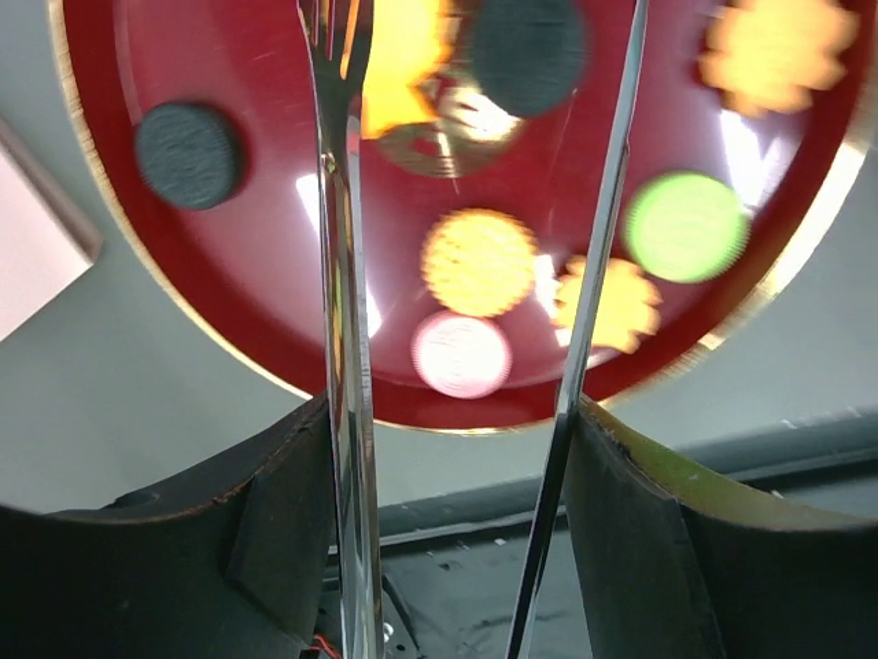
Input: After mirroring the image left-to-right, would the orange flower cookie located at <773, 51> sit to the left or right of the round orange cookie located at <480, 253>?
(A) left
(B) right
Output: A
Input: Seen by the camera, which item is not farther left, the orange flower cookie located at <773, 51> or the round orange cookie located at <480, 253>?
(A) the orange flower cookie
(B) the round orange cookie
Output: A
